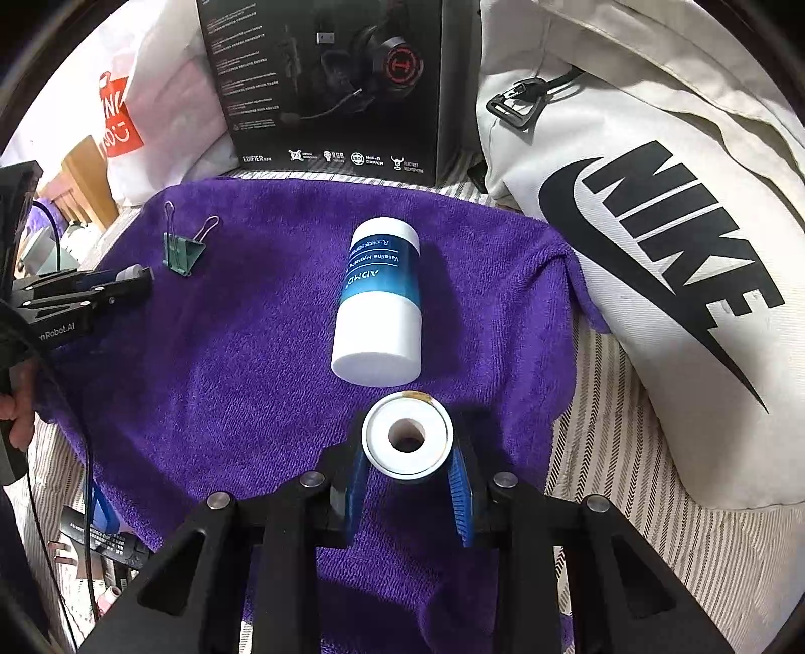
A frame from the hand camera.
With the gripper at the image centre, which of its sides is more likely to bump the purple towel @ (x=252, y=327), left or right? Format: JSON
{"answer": "left"}
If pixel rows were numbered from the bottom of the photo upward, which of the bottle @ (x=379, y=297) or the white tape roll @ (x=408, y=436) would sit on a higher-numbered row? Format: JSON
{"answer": "the bottle"}
